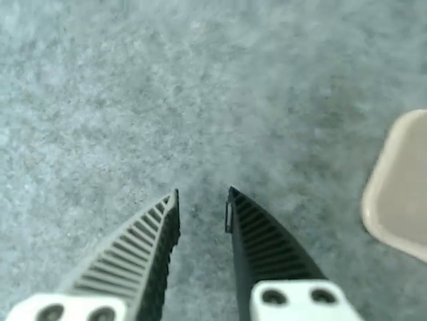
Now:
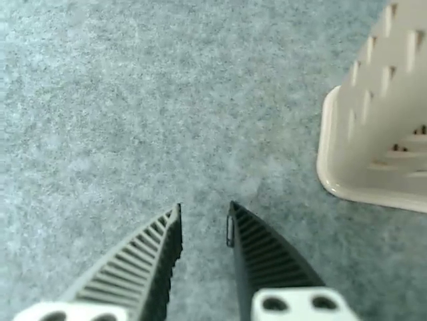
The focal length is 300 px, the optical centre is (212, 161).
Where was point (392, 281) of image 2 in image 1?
out of view
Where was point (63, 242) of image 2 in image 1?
[55, 207]
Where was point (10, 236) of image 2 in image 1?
out of view
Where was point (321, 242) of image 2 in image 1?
[344, 278]
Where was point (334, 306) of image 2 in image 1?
on the gripper
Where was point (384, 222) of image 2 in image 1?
[413, 272]
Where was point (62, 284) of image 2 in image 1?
[46, 255]
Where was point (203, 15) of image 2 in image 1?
out of view
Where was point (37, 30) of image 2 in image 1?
out of view
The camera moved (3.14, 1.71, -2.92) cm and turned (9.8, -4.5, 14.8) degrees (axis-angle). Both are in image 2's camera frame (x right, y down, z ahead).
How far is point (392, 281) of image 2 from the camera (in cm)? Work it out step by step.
In image 1: out of view, so can't triangulate
Depth by eye ~ 14.8 cm
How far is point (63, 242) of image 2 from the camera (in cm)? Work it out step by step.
In image 1: (55, 207)
Lens distortion: small
Corrected for the turn = (55, 207) rotated by (-9.8, 4.5, -14.8) degrees = (100, 295)
Disparity in y = 295 - 242 = 53 px
Pixels from centre = 295 - 161 = 134 px
Depth = (focal length * move down - pixels from centre * move ahead) / disparity = (300 * 1.71 - 134 * (-2.92)) / 53 = (513 - (-391.28)) / 53 = 904.28 / 53 = 17.1 cm
